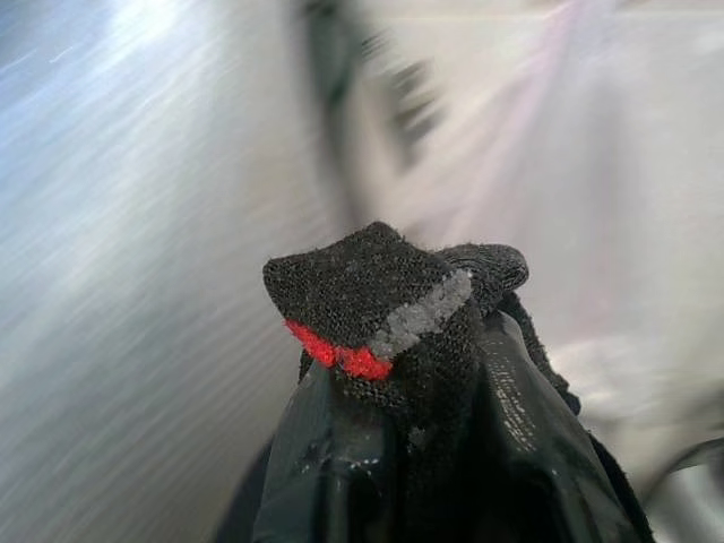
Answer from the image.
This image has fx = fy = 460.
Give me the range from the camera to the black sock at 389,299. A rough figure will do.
6 cm
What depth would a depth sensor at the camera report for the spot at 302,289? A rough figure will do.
7 cm
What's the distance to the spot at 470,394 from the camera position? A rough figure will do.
6 cm
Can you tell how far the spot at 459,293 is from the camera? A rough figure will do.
6 cm
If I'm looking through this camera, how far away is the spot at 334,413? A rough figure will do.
6 cm
